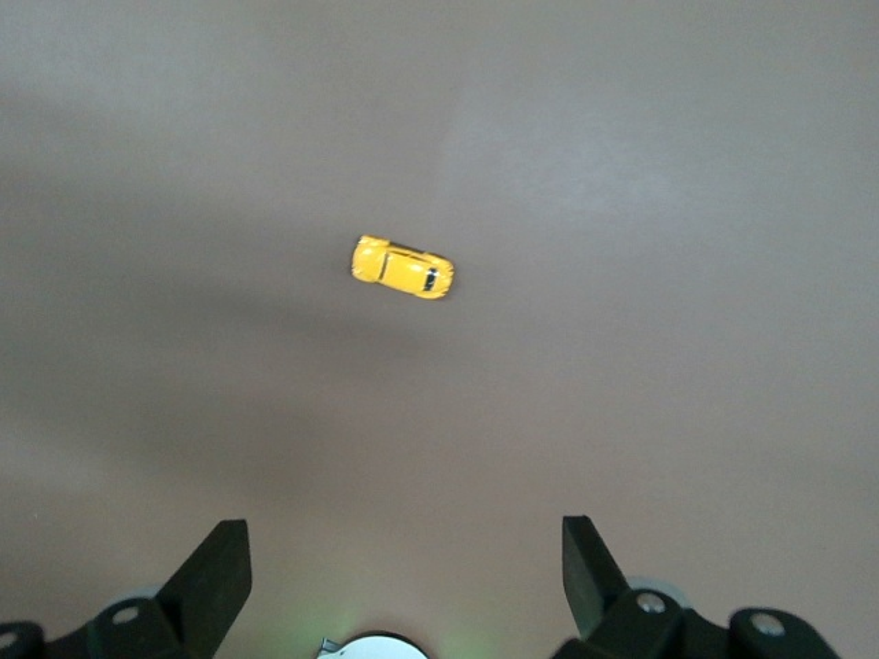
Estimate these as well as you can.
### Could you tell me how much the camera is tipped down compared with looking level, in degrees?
75°

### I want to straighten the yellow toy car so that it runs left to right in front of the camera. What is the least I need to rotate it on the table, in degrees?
16°

